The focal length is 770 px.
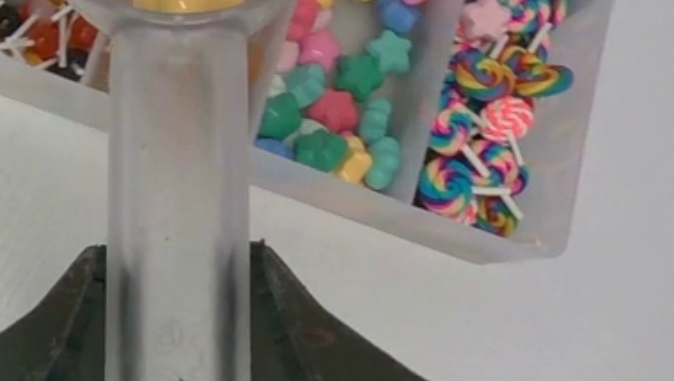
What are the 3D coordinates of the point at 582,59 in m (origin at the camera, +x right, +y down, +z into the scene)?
(0.111, -0.061, 0.382)

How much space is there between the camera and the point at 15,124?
32.9 cm

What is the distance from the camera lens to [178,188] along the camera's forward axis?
0.400ft

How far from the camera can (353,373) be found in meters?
0.089

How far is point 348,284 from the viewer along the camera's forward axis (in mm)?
374

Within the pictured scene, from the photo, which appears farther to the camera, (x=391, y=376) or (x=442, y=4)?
(x=442, y=4)

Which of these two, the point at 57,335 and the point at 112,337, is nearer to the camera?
the point at 57,335

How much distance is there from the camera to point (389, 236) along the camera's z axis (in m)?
0.384

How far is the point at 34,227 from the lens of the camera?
32.5cm

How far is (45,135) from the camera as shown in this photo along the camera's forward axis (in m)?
0.333

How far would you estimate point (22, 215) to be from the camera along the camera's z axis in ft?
1.062

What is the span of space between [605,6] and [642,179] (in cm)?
10.5

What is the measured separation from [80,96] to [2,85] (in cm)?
4.0

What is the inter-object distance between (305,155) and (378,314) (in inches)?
3.58

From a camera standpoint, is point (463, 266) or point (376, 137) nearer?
point (376, 137)

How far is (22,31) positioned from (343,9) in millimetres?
158

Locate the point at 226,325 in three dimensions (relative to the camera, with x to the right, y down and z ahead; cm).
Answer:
(-1.8, 2.2, 12.5)

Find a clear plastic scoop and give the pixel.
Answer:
[176,149]
